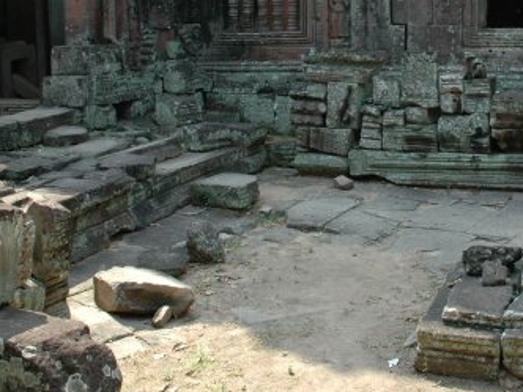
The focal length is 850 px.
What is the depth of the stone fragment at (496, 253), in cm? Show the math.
Edge pixels: (461, 260), (522, 254)
Physical size ≈ 35.6 cm
Apparent size = √((522 − 461)² + (260 − 254)²) = 61 px
Distance from the camera = focal length × physical size ÷ apparent size = 850 × 35.6 ÷ 61 = 496.1 cm
